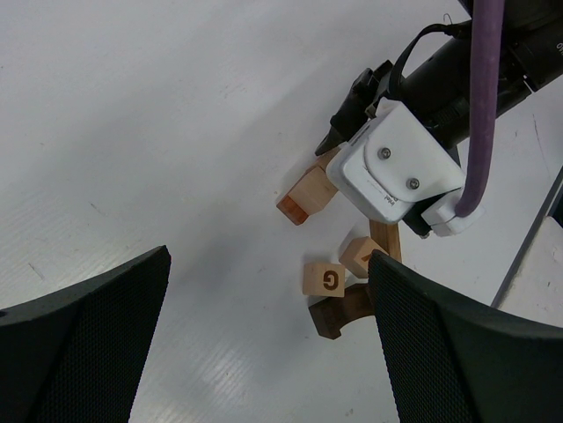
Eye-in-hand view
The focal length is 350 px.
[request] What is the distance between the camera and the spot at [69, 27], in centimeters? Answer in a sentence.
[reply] The distance from the camera to the spot at [69, 27] is 31.0 centimeters.
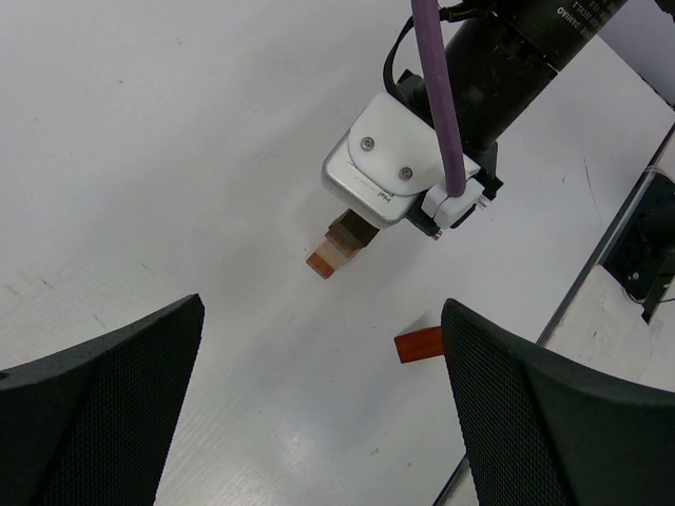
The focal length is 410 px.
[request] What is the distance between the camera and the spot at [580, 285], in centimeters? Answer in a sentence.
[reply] The distance from the camera to the spot at [580, 285] is 53.7 centimeters.
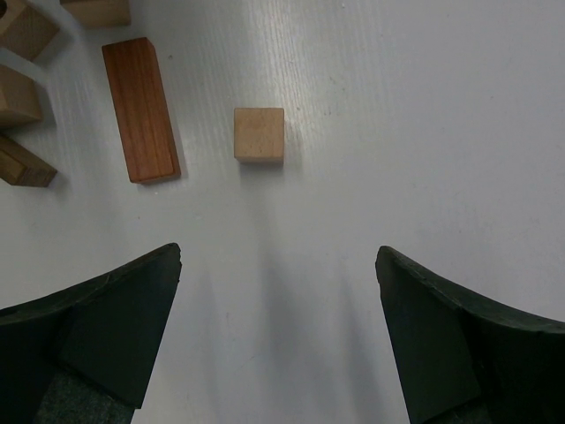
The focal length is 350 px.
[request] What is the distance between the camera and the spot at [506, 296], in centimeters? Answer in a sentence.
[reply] The distance from the camera to the spot at [506, 296] is 23.7 centimeters.
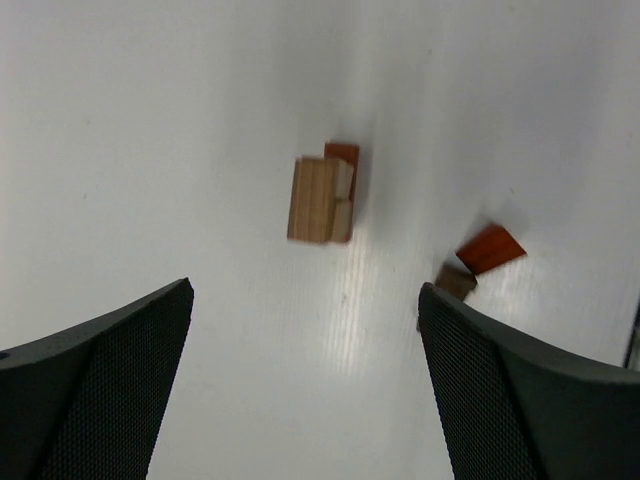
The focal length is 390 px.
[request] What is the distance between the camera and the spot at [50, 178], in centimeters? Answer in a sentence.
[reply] The distance from the camera to the spot at [50, 178] is 46.8 centimeters.
